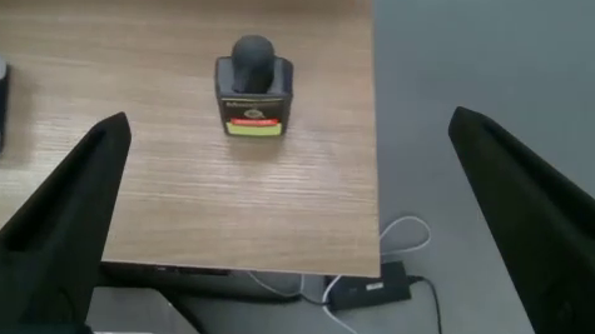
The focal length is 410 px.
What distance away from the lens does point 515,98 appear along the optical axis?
130.8 cm

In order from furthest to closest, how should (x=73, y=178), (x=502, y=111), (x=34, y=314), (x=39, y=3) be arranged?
(x=502, y=111) > (x=39, y=3) > (x=73, y=178) > (x=34, y=314)

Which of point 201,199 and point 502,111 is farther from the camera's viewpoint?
point 502,111

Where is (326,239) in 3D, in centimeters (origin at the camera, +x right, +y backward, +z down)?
(2.6, -39.6, 6.8)

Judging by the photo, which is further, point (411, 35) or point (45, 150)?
point (411, 35)

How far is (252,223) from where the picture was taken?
1.287 feet

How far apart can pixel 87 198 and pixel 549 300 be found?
0.315 ft

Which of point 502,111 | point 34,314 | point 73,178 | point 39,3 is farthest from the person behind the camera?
point 502,111

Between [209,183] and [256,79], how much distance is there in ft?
0.445

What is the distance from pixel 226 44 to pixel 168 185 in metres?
0.167

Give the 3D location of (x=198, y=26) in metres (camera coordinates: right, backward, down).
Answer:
(-0.110, -0.442, -0.156)

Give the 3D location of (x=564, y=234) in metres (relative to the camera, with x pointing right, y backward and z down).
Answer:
(0.049, -0.082, 0.012)

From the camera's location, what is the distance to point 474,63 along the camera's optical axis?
132.8 cm

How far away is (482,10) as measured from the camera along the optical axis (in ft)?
4.548

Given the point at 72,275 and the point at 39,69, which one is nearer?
the point at 72,275

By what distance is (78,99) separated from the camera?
1.330 ft

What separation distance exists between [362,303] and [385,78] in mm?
663

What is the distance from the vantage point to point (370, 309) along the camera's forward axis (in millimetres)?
1057

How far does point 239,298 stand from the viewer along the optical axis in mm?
1025

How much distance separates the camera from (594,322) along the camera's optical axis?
7.6cm

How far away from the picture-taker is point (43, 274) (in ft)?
0.222

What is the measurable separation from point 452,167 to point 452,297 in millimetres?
355

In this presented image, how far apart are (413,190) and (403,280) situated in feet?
0.872
